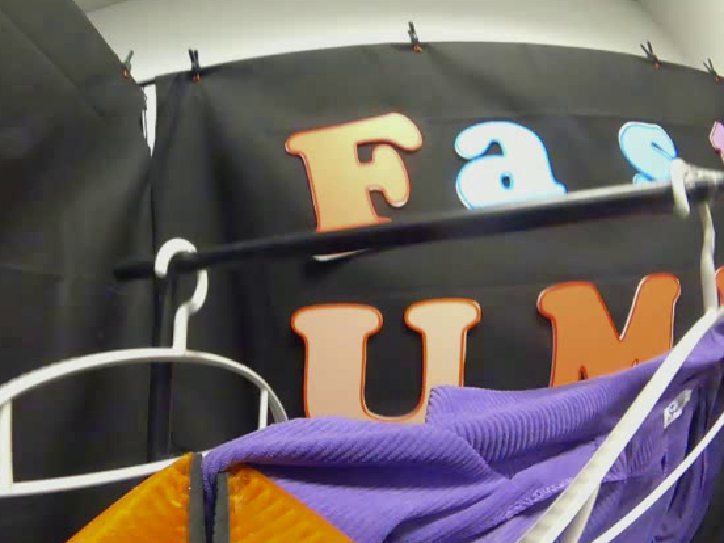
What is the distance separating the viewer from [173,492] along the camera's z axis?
0.101m

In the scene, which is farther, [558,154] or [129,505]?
[558,154]

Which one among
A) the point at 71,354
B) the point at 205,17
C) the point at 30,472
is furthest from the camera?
the point at 205,17

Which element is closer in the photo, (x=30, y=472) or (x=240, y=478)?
(x=240, y=478)

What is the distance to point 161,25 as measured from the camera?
146.2 cm

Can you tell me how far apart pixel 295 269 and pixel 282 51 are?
0.595m

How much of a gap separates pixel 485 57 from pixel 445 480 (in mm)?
997

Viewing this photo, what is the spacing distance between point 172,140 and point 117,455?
28.58 inches

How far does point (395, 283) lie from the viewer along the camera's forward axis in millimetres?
743

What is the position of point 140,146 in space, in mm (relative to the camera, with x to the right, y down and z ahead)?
(-438, -299, 737)

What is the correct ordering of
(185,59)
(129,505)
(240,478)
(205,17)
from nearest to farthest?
(129,505)
(240,478)
(185,59)
(205,17)

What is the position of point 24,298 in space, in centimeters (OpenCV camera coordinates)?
(-38.1, 4.1, 36.6)

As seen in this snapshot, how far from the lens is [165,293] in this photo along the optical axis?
262 millimetres

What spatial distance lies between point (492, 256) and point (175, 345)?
2.017ft

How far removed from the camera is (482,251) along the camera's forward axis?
0.747 meters

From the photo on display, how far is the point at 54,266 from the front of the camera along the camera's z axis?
0.432 metres

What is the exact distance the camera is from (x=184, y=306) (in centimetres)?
27.2

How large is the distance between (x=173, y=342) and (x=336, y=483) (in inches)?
6.83

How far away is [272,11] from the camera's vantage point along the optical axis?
1537 millimetres

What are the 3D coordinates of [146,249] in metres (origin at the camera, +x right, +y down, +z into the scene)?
(-0.404, -0.046, 0.714)

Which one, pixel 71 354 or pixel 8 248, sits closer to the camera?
pixel 8 248

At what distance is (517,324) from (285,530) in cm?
70.0

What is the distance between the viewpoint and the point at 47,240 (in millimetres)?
423
